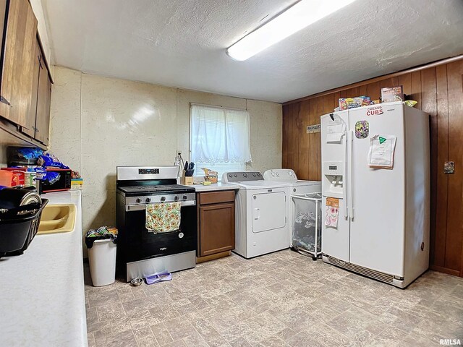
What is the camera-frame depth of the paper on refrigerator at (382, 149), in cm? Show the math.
Edge pixels: (381, 135), (381, 168)
True span across the line of sight ~ 34.5 cm
Span in the image = 168 - 135 = 33 px
Focal length ~ 250 px
Depth = focal length * true span / span in the image = 250 * 34.5 / 33 = 261.4 cm
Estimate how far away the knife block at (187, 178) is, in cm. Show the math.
Edge pixels: (187, 170), (187, 185)
True span across the line of sight ~ 22.3 cm
Span in the image = 185 - 170 = 15 px
Depth = focal length * true span / span in the image = 250 * 22.3 / 15 = 371.7 cm
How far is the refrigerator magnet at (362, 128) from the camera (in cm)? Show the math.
Edge pixels: (361, 120), (361, 139)
True span across the line of sight ~ 20.3 cm
Span in the image = 139 - 120 = 19 px
Depth = focal length * true span / span in the image = 250 * 20.3 / 19 = 267.1 cm
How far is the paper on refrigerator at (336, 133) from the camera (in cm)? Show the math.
Edge pixels: (326, 132), (345, 132)
True span across the line of sight ~ 22.8 cm
Span in the image = 345 - 326 = 19 px
Depth = focal length * true span / span in the image = 250 * 22.8 / 19 = 300.0 cm
